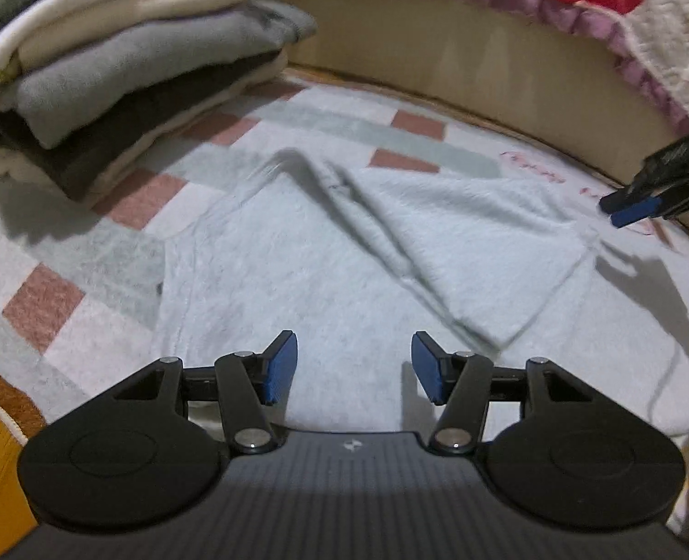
1. Which is farther out, the point at (317, 128) or the point at (116, 124)?
the point at (317, 128)
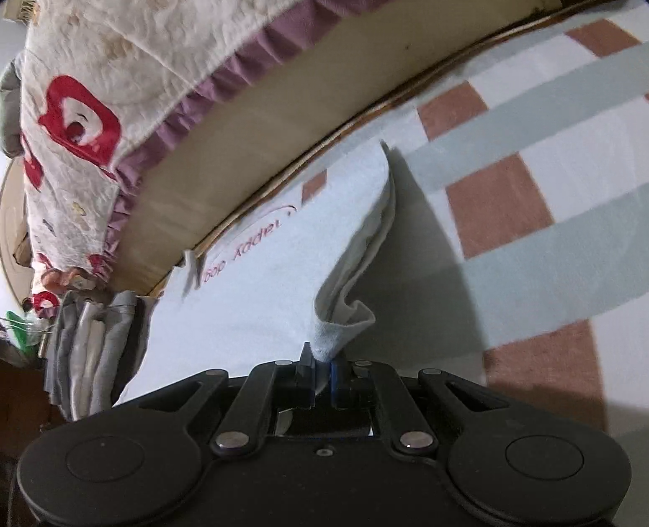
2. Which is farther out, the point at (503, 255) or the point at (81, 241)?
the point at (81, 241)
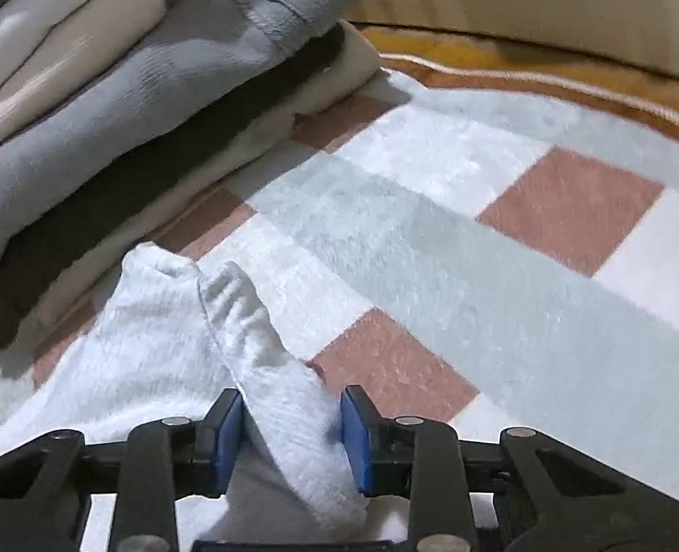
3. Which is farther out, the point at (427, 161) or the point at (346, 510)?
the point at (427, 161)
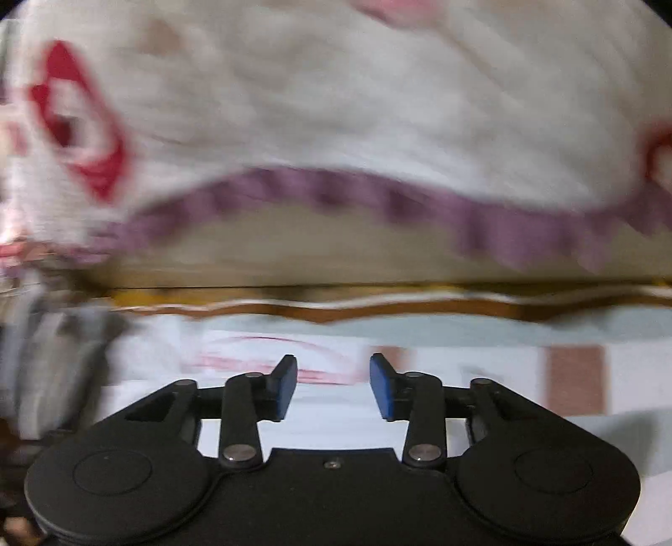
4. Which is farther out, the point at (200, 82) or the point at (345, 321)?
the point at (345, 321)
